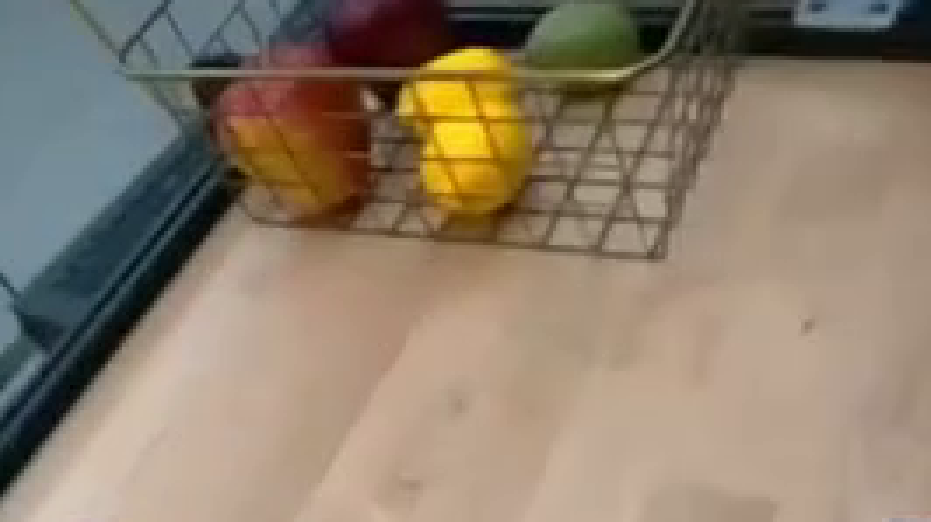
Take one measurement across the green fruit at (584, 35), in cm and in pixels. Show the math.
Physical span ~ 5.8 cm
Edges: (530, 35), (638, 35)
Span in pixels = 638 - 530 = 108 px
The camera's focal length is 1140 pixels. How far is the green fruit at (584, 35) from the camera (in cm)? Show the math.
Depth = focal length * physical span / span in pixels = 1140 * 5.8 / 108 = 61.2 cm
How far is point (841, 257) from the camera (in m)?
0.507
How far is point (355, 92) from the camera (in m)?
0.602
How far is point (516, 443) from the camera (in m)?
0.488
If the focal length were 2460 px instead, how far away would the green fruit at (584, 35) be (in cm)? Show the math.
Depth = focal length * physical span / span in pixels = 2460 * 5.8 / 108 = 132.1 cm
